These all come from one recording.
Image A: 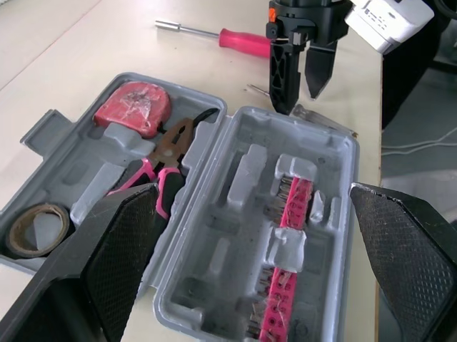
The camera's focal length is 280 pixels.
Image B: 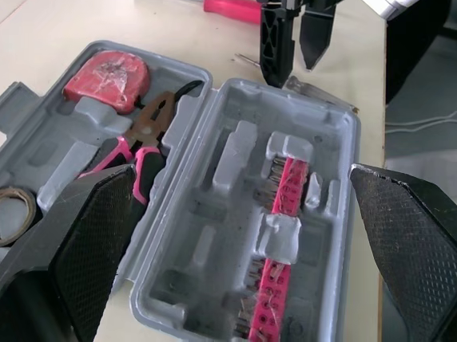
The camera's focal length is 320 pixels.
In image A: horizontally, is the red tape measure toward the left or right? left
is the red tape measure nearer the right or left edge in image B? left
